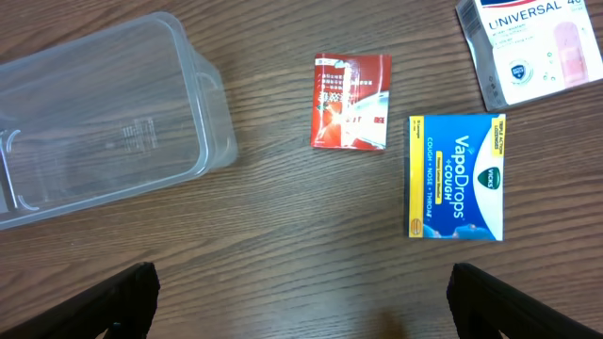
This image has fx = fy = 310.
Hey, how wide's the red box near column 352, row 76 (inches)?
2.7
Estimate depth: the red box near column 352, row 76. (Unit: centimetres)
28.2
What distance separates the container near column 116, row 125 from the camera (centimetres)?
35.4
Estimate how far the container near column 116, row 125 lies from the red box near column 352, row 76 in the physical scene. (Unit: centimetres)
27.5
